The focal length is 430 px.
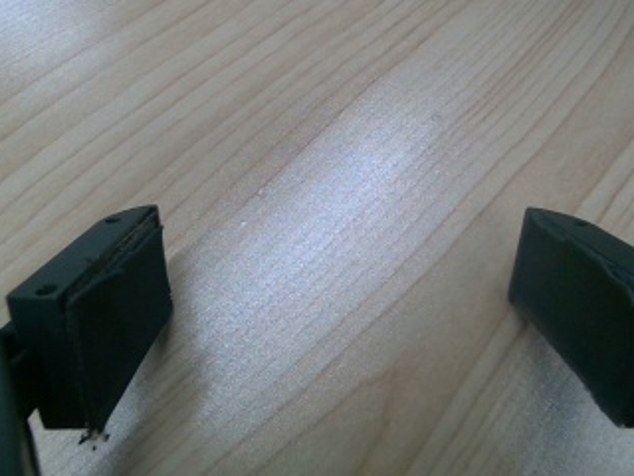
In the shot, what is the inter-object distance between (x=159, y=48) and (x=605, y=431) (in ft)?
0.517

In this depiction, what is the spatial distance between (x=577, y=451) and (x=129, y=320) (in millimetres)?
96

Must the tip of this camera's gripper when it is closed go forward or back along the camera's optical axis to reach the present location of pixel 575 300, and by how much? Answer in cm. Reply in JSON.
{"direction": "back", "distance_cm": 3.4}

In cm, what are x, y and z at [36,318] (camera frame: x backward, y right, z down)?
(-6.1, -4.0, 1.2)

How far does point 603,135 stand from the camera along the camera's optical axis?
12.6cm

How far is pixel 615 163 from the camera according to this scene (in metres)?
0.122

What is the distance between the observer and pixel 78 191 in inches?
4.48

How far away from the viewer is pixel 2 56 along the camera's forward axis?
0.132 metres

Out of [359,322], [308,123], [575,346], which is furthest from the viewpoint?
[308,123]

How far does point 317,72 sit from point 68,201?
80 mm

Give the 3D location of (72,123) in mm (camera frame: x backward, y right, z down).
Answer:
(-122, -70, -33)

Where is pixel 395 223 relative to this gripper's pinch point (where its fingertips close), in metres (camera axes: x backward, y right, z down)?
(-0.001, 0.012, -0.006)

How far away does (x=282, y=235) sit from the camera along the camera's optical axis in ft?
0.363

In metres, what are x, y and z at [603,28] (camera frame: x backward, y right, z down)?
(-0.143, 0.095, -0.070)

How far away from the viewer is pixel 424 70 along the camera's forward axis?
0.440ft

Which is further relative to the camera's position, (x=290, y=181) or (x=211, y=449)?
(x=290, y=181)

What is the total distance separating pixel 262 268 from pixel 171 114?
55 mm

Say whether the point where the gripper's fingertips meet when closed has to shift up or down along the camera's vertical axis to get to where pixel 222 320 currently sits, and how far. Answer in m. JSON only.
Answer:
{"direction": "down", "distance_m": 0.017}

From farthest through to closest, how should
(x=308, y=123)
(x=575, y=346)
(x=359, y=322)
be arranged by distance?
(x=308, y=123) > (x=359, y=322) > (x=575, y=346)

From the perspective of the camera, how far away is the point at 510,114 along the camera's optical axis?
12.8cm

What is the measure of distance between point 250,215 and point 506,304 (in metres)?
0.068

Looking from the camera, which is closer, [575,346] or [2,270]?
[575,346]

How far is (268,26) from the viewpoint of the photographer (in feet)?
0.458

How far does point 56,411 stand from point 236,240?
55 mm

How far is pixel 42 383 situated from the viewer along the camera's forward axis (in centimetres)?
6.4

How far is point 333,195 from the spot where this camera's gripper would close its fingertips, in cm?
1.5
